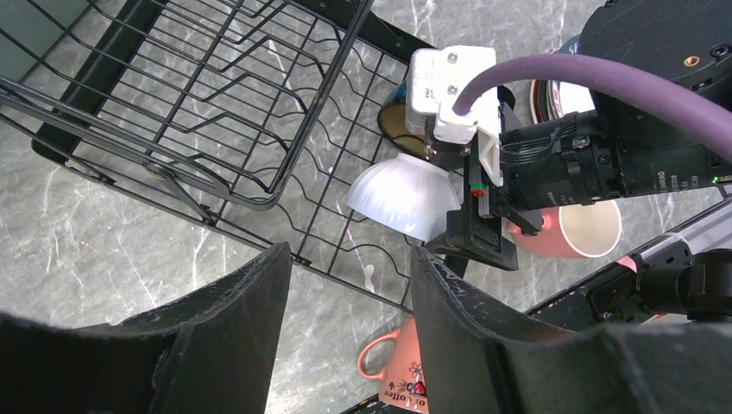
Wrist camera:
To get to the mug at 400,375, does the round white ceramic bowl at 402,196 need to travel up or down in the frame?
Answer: down
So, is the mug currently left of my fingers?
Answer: no
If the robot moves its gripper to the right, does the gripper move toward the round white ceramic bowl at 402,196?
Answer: yes
